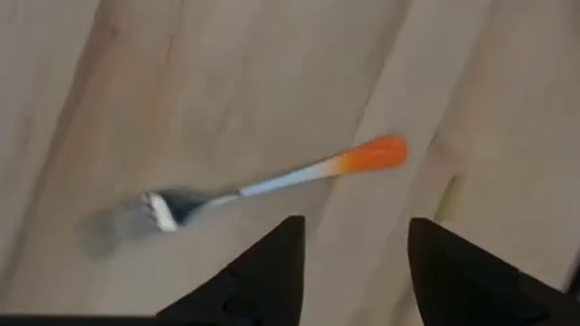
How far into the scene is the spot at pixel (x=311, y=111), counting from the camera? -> About 9.0 inches.
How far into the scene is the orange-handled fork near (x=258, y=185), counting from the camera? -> About 9.0 inches.
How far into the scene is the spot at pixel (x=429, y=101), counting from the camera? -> About 9.6 inches.
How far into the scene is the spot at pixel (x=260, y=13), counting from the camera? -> About 8.4 inches.
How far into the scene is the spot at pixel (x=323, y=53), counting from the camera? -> About 8.8 inches.
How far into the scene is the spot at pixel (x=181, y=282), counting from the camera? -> About 9.0 inches.
